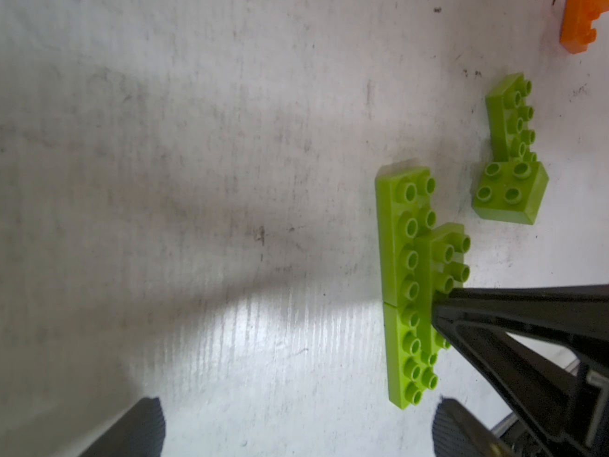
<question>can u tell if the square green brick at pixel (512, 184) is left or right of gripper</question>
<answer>right</answer>
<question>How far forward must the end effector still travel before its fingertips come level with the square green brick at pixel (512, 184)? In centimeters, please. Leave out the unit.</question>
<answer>12.2</answer>
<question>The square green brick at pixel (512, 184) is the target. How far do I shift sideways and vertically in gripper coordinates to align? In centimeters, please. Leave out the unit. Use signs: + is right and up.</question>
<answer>13.2, 3.0</answer>
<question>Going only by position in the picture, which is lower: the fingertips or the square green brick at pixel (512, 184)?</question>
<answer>the fingertips</answer>
